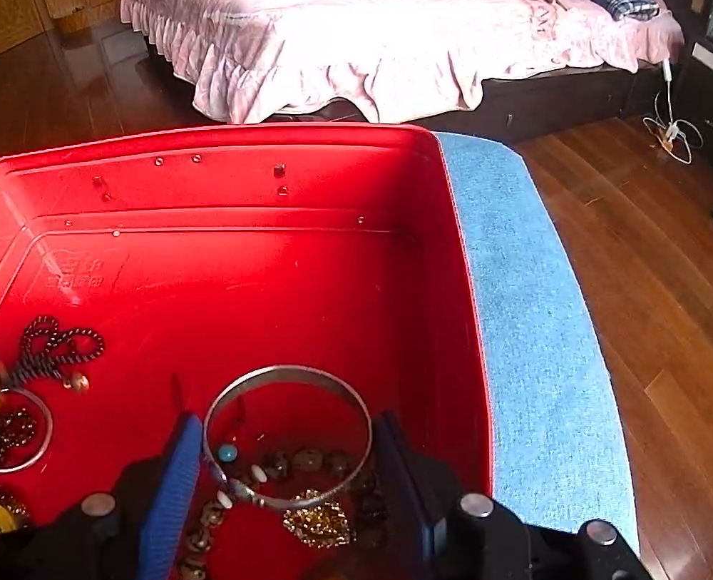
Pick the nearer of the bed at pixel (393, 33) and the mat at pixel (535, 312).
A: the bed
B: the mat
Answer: B
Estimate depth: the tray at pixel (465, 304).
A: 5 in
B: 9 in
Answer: A
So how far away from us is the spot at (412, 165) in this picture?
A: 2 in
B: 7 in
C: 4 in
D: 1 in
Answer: B
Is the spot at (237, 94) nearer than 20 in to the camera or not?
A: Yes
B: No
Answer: B
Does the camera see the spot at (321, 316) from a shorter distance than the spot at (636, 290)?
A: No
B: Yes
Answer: B
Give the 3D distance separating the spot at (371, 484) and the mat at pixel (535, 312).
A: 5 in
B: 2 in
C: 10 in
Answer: A
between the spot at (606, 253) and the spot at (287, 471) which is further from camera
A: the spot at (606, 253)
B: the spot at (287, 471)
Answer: A
